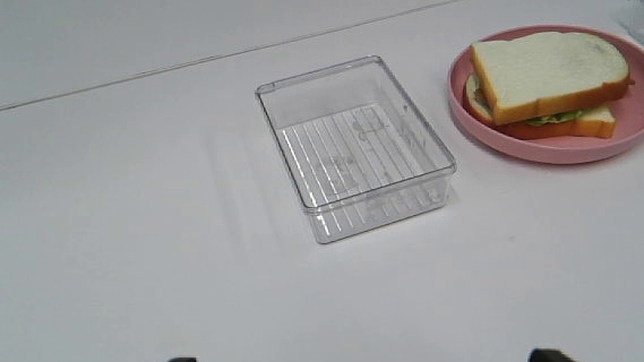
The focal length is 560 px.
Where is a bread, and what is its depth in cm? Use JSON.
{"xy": [547, 72], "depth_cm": 52.2}
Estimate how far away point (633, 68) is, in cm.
57.6
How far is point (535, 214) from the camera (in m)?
0.483
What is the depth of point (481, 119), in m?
0.540
